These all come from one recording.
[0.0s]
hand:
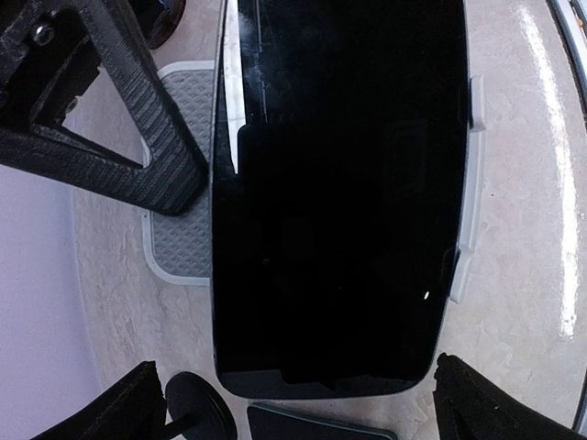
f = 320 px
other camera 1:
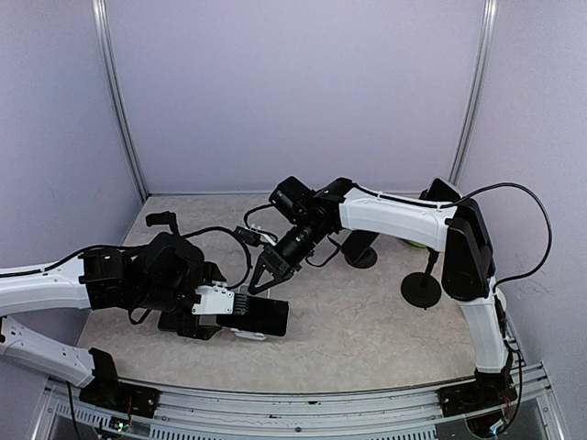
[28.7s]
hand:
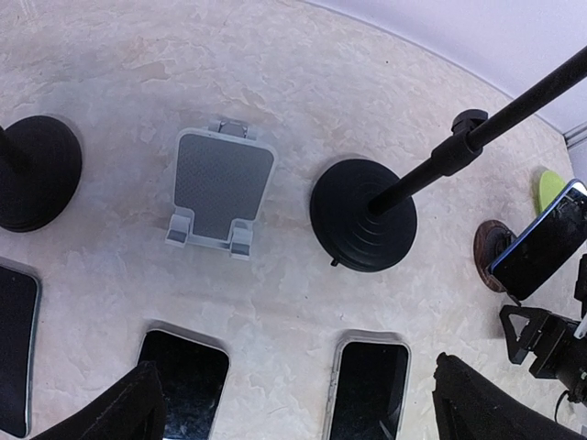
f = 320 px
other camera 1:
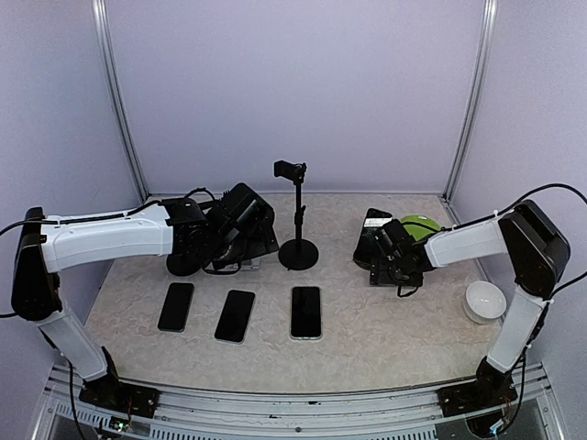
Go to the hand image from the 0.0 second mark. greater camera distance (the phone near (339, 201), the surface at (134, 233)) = The surface at (134, 233).
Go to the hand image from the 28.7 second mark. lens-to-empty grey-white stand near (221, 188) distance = 8 in.
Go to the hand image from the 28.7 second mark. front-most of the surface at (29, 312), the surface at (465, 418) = The surface at (465, 418).
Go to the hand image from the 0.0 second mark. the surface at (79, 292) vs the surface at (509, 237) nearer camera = The surface at (509, 237).
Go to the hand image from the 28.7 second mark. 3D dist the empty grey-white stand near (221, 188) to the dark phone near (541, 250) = 13 in.
